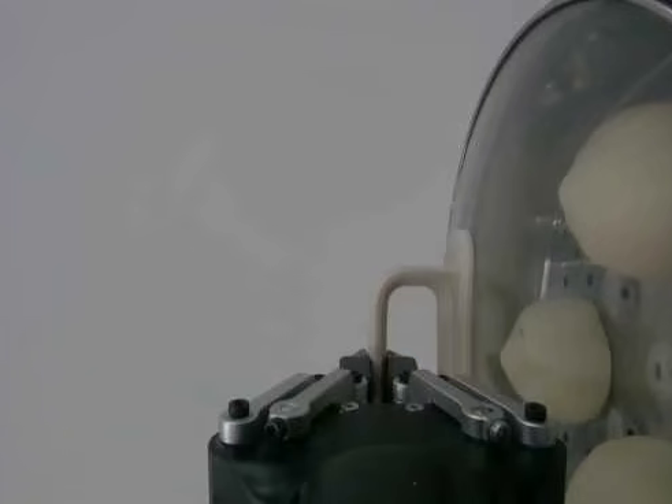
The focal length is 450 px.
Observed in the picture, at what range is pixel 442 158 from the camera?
51.1 centimetres

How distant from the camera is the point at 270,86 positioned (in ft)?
1.658

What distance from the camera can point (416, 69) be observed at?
1.690 ft

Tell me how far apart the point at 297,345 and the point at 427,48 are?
14.51 inches

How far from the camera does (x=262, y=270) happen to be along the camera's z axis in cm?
49.5

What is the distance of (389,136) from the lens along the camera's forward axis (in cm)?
50.9

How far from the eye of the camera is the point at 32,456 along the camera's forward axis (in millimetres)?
496

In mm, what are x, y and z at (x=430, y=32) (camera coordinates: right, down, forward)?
(110, -255, 519)

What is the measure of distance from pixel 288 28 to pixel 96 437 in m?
0.500

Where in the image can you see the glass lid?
(623, 275)

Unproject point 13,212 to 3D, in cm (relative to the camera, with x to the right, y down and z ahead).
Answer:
(-35.8, -4.3, 50.7)

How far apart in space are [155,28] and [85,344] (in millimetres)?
360

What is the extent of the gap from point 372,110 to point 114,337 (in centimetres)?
38.2

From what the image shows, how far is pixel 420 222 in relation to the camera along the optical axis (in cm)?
50.5

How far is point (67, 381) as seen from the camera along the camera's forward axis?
1.636ft
